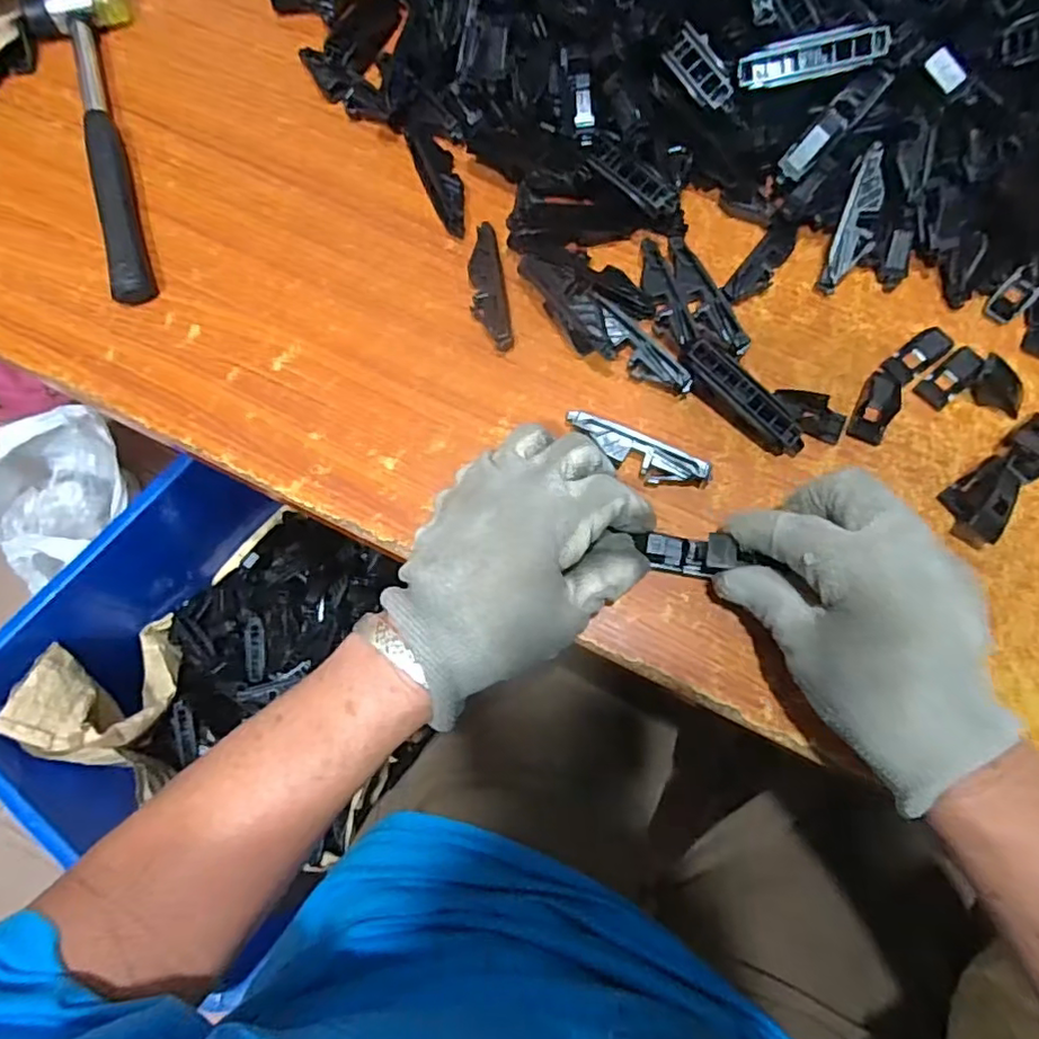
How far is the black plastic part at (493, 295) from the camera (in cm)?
37.5
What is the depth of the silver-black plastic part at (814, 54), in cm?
34.8
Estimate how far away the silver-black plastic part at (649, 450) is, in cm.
34.8
